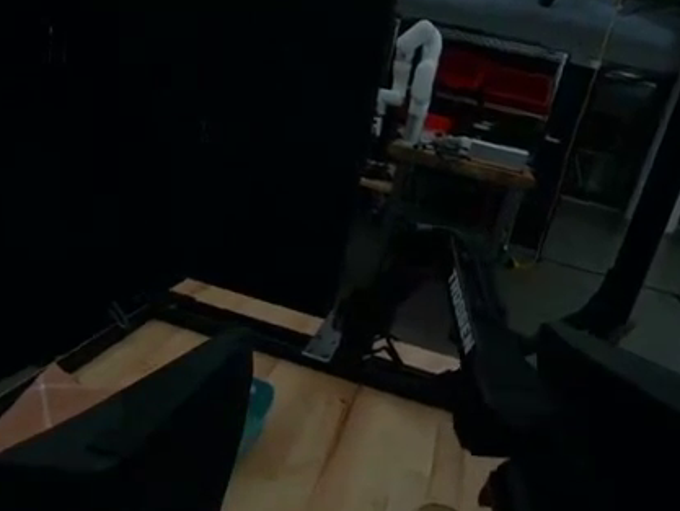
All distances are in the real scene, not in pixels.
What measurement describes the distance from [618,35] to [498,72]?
1989 millimetres

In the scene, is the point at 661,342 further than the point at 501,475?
Yes

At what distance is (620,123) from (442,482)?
18.774 ft

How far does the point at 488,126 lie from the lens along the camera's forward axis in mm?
3889

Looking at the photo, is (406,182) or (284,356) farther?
(406,182)

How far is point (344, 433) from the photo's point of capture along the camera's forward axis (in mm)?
760

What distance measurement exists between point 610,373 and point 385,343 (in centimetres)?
89.9

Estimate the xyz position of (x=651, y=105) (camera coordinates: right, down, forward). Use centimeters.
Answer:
(318.3, -153.2, 525.2)

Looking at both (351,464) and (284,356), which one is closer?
(351,464)

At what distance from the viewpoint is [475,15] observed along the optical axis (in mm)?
5522

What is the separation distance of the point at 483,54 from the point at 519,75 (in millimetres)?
346

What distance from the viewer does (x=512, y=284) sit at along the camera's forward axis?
3867 millimetres

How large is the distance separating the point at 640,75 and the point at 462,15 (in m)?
1.913

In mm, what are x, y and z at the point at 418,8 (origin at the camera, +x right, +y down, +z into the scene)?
(840, -2631, 5606)

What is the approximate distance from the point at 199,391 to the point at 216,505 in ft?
0.071

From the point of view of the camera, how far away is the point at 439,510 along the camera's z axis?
509mm

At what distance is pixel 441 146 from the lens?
9.037ft

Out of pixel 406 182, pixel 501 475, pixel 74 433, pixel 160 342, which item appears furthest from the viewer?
pixel 406 182

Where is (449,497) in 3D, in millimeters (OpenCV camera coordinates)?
(143, 314, 678)

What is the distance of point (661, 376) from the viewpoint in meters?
0.077

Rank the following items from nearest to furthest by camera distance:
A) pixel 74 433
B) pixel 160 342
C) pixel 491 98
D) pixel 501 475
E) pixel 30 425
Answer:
pixel 74 433
pixel 501 475
pixel 30 425
pixel 160 342
pixel 491 98

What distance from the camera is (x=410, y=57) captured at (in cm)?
267.9

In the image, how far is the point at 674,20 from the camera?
196.63 inches
